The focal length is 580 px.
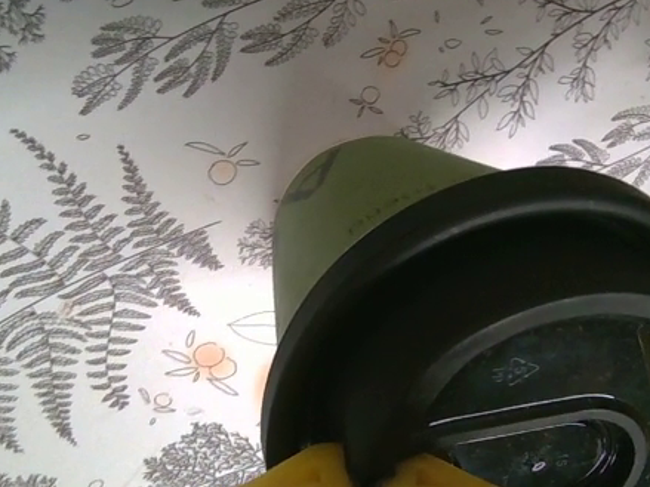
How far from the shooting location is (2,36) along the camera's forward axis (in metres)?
0.16

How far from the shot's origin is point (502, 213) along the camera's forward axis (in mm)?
80

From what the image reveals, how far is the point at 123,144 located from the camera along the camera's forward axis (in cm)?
17.5

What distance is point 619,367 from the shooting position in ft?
0.29

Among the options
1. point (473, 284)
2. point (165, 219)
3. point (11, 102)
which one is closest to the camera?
point (473, 284)

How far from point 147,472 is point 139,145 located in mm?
126

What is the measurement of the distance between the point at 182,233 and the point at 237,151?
0.03m

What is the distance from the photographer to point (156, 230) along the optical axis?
0.19 metres

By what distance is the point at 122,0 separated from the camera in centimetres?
16.1

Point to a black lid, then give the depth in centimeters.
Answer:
(572,354), 8.4 centimeters

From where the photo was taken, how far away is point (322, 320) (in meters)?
0.09

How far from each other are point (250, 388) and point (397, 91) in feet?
0.39

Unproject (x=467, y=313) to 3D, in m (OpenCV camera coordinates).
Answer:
(0.019, 0.009, 0.076)

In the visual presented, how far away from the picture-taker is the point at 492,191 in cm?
8.2

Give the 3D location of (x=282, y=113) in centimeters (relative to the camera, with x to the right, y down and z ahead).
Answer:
(-1.3, -4.0, 18.1)

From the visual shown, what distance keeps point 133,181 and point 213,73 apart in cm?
4.1

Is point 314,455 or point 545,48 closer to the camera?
point 314,455

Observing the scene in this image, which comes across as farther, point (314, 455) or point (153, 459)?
point (153, 459)
